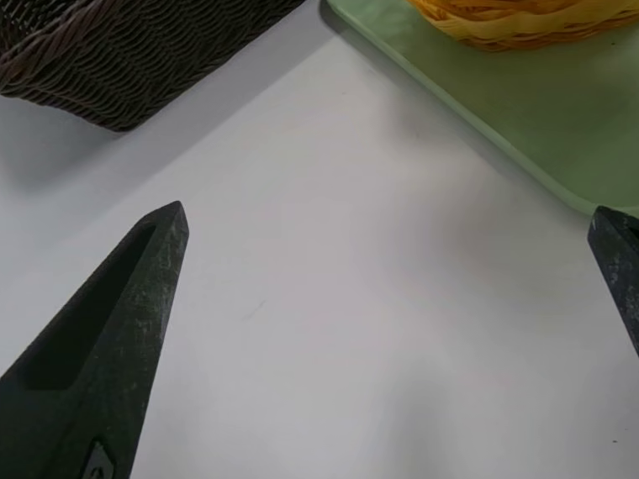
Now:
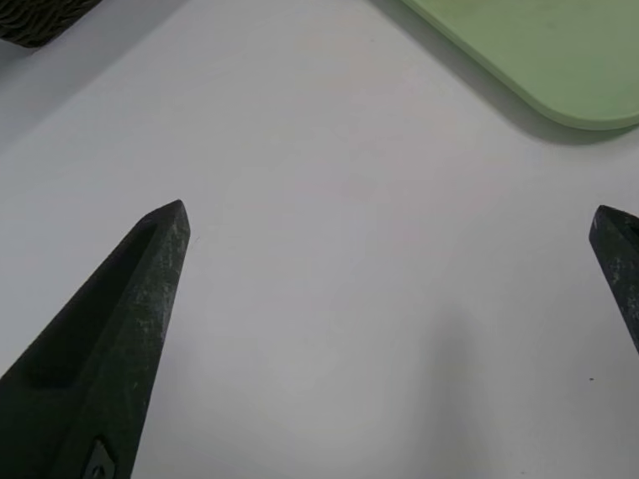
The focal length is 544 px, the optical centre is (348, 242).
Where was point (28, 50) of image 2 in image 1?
[116, 134]
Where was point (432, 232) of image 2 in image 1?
[471, 302]
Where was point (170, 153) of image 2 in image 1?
[239, 227]
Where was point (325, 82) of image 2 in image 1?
[377, 169]
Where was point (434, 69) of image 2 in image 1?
[472, 159]
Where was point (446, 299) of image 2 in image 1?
[484, 362]
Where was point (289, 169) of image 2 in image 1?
[345, 243]
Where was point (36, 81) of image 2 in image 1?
[123, 161]
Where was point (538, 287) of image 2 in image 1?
[567, 354]
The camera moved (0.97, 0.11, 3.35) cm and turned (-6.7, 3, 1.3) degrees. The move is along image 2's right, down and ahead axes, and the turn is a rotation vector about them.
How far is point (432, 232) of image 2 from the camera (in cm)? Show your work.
Match in image 1: (471, 302)
Lens distortion: small
With the camera's turn undone = (471, 302) rotated by (6.7, -3, -1.3) degrees = (441, 235)
Shift in x = 441 - 432 = 9 px, too small to triangulate
Estimated depth: about 21.5 cm
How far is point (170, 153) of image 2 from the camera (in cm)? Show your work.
Match in image 1: (239, 227)
Lens distortion: small
With the camera's turn undone = (239, 227) rotated by (6.7, -3, -1.3) degrees = (207, 165)
Shift in x = 207 - 170 = 37 px
Pixels from centre = 207 - 348 = -141 px
Depth = (focal length * move right - pixels from centre * move ahead) / shift = (544 * 0.97 - (-141) * 3.35) / 37 = (527.68 - (-472.35)) / 37 = 1000.03 / 37 = 27.0 cm
